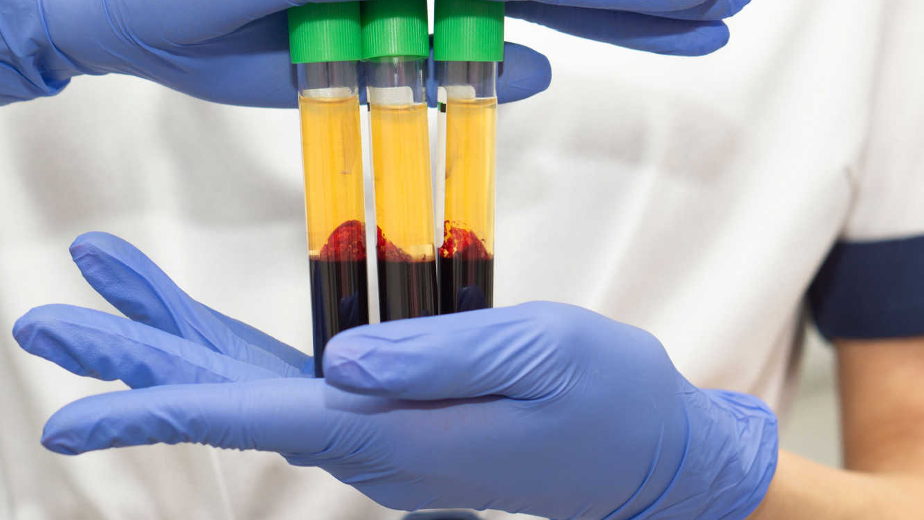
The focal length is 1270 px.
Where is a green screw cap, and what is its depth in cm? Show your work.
Position in the image: (325, 32)
Edge pixels: (291, 35), (359, 29)
Size in pixels = √((359 − 291)² + (35 − 29)²) = 68 px
Actual size ≈ 1.7 cm
Distance from the camera = focal length × actual size ÷ size in pixels = 1270 × 1.7 ÷ 68 = 31.8 cm
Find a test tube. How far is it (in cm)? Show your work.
Position in the image: (330, 164)
Edge pixels: (321, 373), (324, 4)
Size in pixels = √((324 − 321)² + (373 − 4)²) = 369 px
Actual size ≈ 9.4 cm
Distance from the camera = focal length × actual size ÷ size in pixels = 1270 × 9.4 ÷ 369 = 32.4 cm
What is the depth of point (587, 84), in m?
0.416
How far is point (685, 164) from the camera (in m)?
0.418
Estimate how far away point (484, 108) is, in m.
0.330
